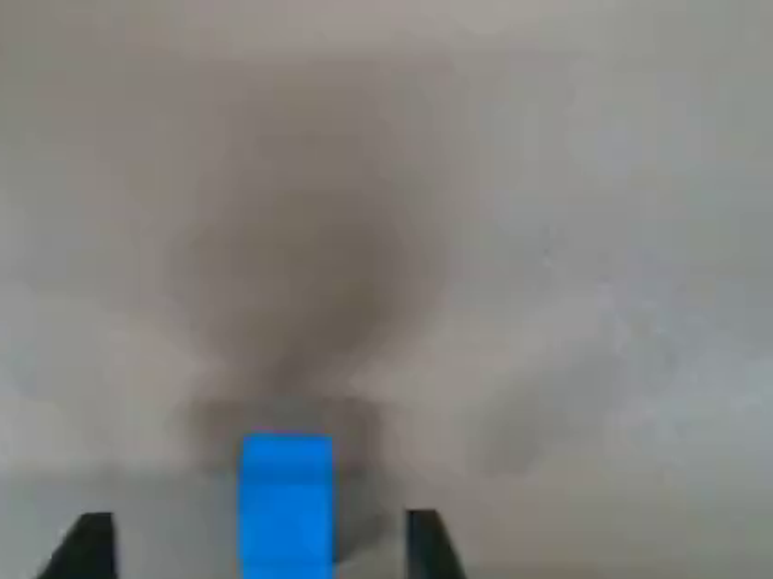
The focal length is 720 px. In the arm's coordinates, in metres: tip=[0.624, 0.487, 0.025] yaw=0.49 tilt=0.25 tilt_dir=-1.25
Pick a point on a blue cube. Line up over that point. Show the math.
Blue cube: at (288, 528)
Going straight down, the gripper lands at: (265, 531)
Offset right in the image ≈ 0.006 m
Offset up in the image ≈ 0.014 m
Image right, in the arm's axes = (cos(yaw), sin(yaw)) = (cos(0.49), sin(0.49)) = (0.882, 0.471)
Image up, in the arm's axes = (-sin(yaw), cos(yaw)) = (-0.471, 0.882)
Move = offset right * image right + offset up * image up = 0.006 * (0.882, 0.471) + 0.014 * (-0.471, 0.882) = (-0.001, 0.015) m
Target = tip + move = (0.624, 0.487) + (-0.001, 0.015) = (0.623, 0.502) m
Distance to move = sqrt((-0.001)^2 + 0.015^2) = 0.015 m
Lined up before the move (within 0.02 m)? 0.015 < 0.02, so yes
